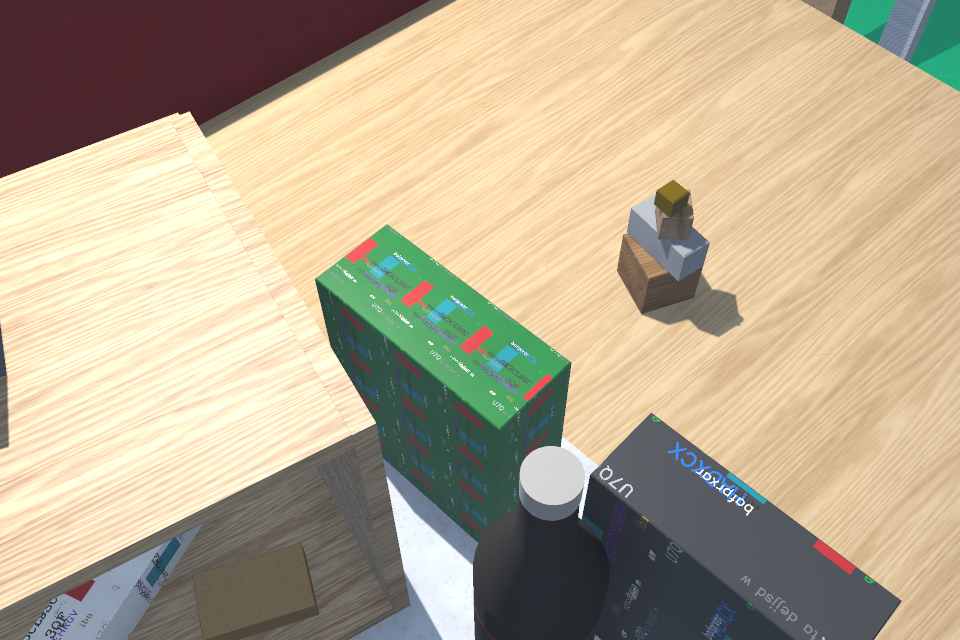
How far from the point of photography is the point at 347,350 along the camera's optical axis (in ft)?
2.247

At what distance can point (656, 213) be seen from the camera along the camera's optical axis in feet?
2.684

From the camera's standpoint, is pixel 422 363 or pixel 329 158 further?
pixel 329 158

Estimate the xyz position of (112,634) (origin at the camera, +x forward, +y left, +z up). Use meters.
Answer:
(0.670, 0.252, -0.216)

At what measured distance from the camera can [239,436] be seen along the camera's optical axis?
49.5 cm

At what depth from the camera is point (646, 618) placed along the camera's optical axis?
61.4 centimetres

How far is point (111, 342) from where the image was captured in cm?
52.9

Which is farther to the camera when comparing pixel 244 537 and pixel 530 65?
pixel 530 65

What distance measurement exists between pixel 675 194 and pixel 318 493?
1.201 feet

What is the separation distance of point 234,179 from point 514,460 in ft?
1.608

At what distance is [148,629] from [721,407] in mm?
477

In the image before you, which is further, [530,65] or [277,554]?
[530,65]

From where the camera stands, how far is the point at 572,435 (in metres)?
0.801

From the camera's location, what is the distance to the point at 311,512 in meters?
0.748

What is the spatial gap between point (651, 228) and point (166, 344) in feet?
1.437

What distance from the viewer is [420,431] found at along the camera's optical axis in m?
0.680

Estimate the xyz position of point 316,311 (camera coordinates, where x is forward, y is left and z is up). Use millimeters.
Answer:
(876, 147, 8)
